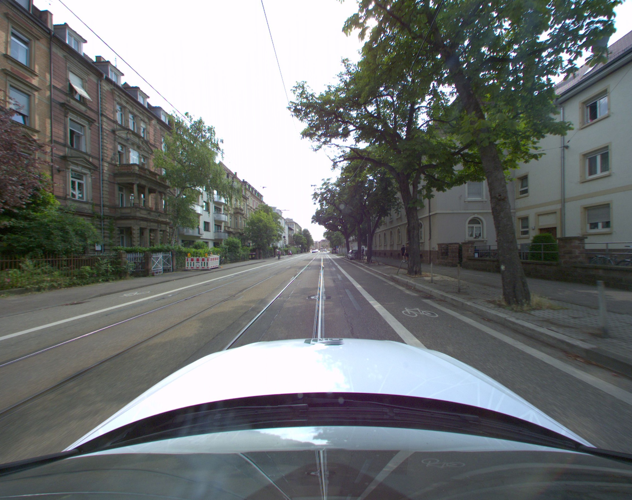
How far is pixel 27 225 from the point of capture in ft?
39.0

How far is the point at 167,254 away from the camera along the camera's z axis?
57.6ft

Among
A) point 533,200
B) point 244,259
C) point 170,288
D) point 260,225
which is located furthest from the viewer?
point 260,225

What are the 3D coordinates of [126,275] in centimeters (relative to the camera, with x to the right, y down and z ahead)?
(-1076, 148, 1315)

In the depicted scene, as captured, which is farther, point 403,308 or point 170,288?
point 170,288

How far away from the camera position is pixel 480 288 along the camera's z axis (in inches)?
316

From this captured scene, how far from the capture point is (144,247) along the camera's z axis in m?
20.6

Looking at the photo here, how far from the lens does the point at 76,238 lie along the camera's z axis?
12.2 metres

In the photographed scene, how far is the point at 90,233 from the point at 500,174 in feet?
62.7

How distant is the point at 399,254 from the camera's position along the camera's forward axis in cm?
2773

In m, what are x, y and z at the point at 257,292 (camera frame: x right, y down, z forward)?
(-2.29, 1.58, 8.55)

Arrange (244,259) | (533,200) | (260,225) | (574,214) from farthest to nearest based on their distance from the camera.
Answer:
1. (260,225)
2. (244,259)
3. (533,200)
4. (574,214)

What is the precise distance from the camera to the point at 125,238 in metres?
20.6

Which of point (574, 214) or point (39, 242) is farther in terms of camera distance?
point (574, 214)

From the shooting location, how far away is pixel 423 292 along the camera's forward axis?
8.69 m

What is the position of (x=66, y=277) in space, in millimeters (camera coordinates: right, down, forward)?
(-11197, 1244, 10425)

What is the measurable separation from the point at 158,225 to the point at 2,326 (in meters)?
18.9

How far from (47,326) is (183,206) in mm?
17809

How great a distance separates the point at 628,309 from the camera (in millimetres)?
4917

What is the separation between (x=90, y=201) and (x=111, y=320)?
17.9 metres

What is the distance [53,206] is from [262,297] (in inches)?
616

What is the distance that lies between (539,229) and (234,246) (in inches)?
1171

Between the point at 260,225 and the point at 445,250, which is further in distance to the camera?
the point at 260,225
